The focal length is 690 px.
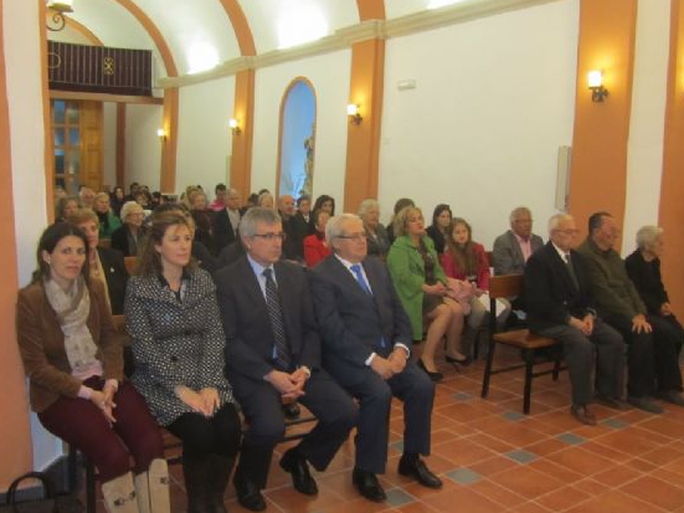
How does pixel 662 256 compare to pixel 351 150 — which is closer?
pixel 662 256

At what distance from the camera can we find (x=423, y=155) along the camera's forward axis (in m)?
8.86

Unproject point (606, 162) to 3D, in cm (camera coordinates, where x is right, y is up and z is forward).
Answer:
(253, 90, 668)

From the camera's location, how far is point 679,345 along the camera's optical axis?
548 cm

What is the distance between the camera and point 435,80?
28.3 feet

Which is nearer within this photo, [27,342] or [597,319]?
[27,342]

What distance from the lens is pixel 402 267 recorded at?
5430 mm

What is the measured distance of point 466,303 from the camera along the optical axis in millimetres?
5892

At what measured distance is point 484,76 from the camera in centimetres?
801

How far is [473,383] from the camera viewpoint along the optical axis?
18.6ft

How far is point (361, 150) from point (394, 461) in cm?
630

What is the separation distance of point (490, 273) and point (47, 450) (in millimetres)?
4596

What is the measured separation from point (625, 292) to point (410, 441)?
8.67 ft

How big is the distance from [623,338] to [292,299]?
2.99 meters

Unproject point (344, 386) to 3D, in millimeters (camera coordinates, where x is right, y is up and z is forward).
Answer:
(13, -700, 3713)

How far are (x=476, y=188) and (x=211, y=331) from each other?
5518 millimetres

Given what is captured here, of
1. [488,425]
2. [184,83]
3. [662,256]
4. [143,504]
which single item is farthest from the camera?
[184,83]

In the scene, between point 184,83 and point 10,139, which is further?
point 184,83

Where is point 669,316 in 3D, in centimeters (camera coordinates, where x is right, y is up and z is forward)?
(267, -49, 572)

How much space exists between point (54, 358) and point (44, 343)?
0.29 ft

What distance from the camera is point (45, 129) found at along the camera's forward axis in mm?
3159

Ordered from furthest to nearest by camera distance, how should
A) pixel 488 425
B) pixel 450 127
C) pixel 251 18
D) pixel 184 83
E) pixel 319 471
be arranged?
pixel 184 83 > pixel 251 18 > pixel 450 127 > pixel 488 425 > pixel 319 471

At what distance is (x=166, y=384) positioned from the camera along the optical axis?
3047 mm
